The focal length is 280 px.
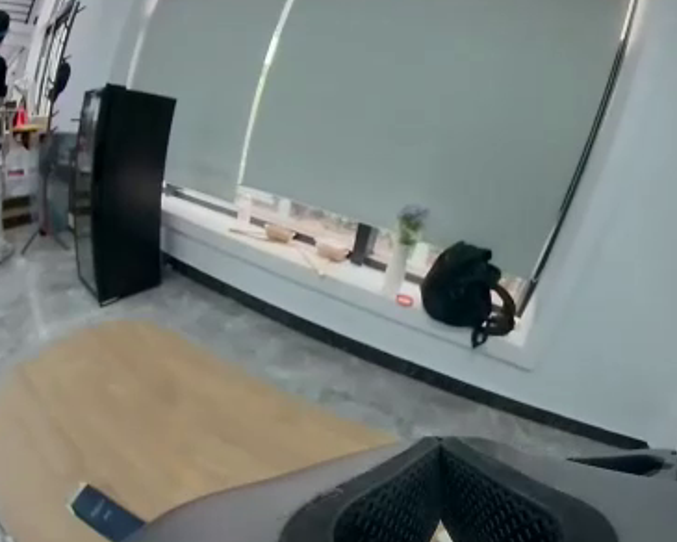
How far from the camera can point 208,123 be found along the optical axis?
176.9 centimetres

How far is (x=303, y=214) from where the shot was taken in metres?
1.724

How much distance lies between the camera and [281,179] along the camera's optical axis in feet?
5.203

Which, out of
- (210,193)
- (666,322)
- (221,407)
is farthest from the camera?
(210,193)

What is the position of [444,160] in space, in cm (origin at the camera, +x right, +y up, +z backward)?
(44.5, 50.8, -116.1)

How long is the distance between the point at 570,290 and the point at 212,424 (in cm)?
120.4

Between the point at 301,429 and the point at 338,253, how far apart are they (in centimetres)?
112.9

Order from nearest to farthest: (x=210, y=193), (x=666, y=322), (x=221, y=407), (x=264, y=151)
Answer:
(x=221, y=407) → (x=666, y=322) → (x=264, y=151) → (x=210, y=193)

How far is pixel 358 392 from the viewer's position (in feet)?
3.759

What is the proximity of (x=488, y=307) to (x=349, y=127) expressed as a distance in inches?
42.15

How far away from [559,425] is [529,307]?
0.638 meters

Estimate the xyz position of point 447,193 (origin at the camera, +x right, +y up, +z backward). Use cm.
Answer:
(47.5, 36.0, -118.6)

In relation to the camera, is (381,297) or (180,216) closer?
(381,297)

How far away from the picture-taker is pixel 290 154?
152.8 cm

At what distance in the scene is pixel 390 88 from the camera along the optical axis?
47.34 inches

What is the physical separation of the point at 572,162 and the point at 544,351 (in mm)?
855

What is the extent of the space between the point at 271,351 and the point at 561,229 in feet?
4.756

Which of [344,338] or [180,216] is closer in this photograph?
[344,338]

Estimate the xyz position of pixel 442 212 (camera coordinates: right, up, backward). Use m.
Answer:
(0.461, 0.278, -1.216)

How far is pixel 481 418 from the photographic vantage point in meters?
1.039

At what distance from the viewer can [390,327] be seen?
125.3 centimetres

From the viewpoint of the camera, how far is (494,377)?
3.496 feet

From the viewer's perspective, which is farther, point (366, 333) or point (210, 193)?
point (210, 193)
